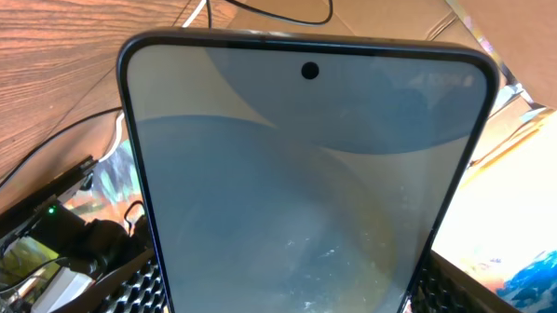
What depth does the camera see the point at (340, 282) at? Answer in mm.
About 91 millimetres.
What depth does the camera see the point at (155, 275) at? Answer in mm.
About 95 millimetres.
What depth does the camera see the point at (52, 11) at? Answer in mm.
About 231 millimetres.
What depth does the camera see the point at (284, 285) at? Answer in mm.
About 92 millimetres.
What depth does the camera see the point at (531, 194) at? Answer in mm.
About 1008 millimetres.
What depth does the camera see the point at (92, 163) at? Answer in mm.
About 614 millimetres.
